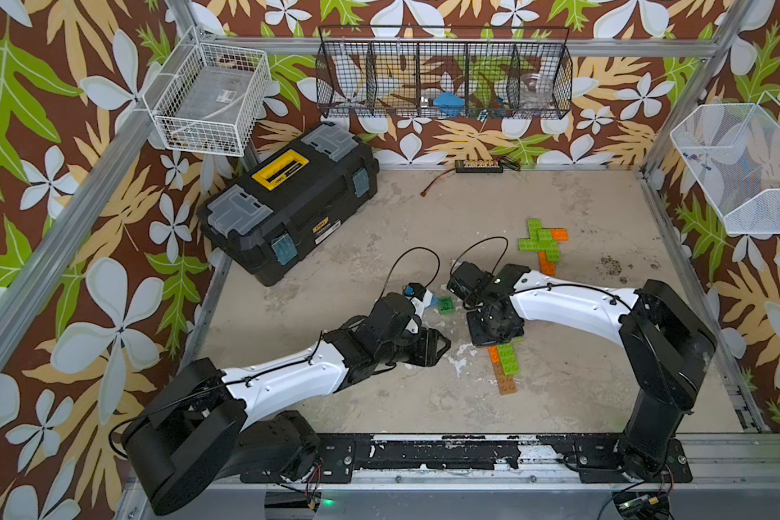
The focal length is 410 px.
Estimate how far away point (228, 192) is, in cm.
92.8
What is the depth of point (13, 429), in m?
0.528
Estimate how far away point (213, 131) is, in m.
0.784
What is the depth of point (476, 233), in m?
1.086
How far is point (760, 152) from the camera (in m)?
0.838
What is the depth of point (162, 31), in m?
0.843
